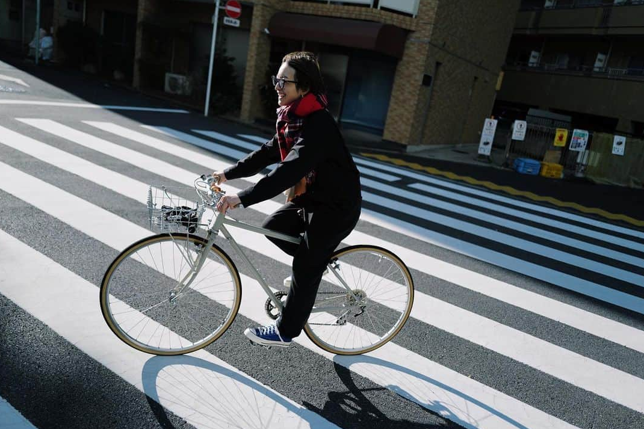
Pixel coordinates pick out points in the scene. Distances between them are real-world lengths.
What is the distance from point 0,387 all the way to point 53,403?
1.07ft

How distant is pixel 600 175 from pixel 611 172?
0.34 meters

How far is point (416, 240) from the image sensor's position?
6645mm

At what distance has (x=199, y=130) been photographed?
12461mm

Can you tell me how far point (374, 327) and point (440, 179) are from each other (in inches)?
350

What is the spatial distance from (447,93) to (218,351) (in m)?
18.3

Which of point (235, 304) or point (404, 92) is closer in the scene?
point (235, 304)

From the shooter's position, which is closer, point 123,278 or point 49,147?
point 123,278

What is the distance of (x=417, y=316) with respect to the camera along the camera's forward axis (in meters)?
4.43

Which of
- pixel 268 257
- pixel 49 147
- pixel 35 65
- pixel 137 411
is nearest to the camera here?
pixel 137 411

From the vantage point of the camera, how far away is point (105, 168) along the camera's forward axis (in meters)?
7.37

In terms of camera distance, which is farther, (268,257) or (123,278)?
(268,257)

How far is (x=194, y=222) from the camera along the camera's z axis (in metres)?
2.97

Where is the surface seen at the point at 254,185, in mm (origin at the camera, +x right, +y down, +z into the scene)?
(-377, -165, 2842)

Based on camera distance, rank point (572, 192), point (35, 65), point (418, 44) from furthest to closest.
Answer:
point (35, 65) → point (418, 44) → point (572, 192)

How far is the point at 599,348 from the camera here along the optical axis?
14.3 feet

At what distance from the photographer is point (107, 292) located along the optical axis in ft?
10.0

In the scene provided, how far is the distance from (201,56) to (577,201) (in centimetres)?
1617

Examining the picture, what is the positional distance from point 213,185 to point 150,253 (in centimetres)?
59

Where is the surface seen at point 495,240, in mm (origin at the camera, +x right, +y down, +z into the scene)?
(2480, 371, 7260)

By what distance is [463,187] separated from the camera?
11.6m

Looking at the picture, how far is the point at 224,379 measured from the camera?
311 centimetres

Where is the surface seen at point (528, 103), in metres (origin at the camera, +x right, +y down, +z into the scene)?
(12.60, -6.75, 30.89)
